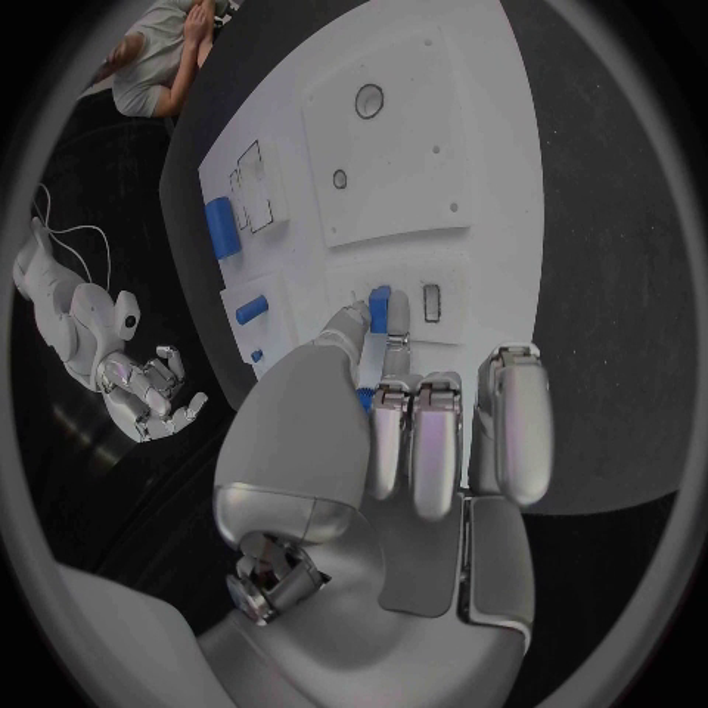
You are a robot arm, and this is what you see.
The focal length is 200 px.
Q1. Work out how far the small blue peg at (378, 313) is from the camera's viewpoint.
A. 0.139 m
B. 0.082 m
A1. A

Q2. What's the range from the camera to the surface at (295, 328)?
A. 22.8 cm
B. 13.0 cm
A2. A

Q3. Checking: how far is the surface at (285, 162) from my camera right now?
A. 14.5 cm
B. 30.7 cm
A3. A

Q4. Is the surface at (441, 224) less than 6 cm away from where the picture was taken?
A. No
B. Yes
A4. A

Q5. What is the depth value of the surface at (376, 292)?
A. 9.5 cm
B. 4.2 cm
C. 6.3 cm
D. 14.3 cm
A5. D

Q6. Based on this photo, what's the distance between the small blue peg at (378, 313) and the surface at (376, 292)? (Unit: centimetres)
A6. 1.3 cm.

